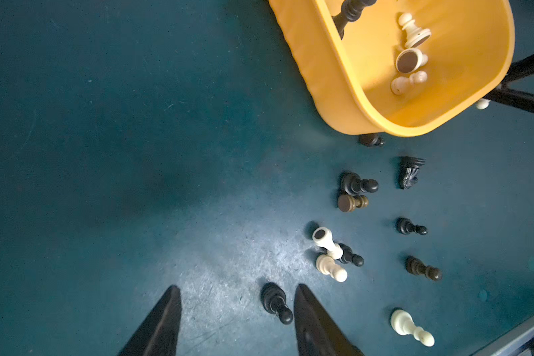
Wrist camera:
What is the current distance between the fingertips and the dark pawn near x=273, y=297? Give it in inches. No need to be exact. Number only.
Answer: 4
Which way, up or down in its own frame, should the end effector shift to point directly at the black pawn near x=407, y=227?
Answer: down
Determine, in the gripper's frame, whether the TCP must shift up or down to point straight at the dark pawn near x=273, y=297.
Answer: down
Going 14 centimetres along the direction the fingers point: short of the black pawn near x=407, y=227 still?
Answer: Nope
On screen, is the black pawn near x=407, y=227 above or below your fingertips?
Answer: Above
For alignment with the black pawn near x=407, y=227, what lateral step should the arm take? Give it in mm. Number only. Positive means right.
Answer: +169
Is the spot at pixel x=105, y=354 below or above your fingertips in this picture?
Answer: Below
